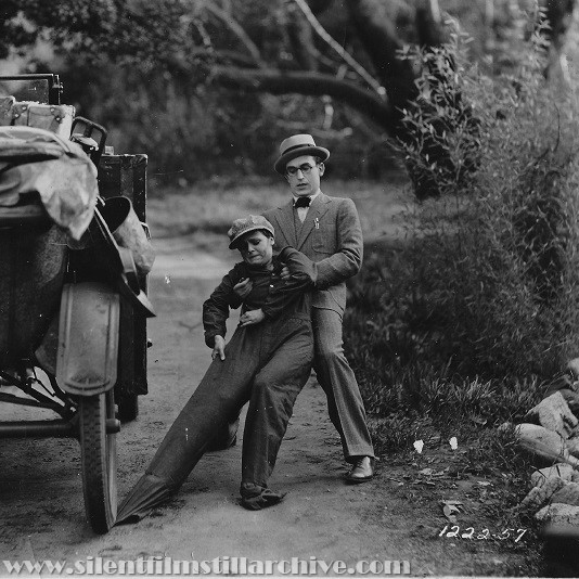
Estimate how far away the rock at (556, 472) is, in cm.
401.2
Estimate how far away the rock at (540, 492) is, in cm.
382.4
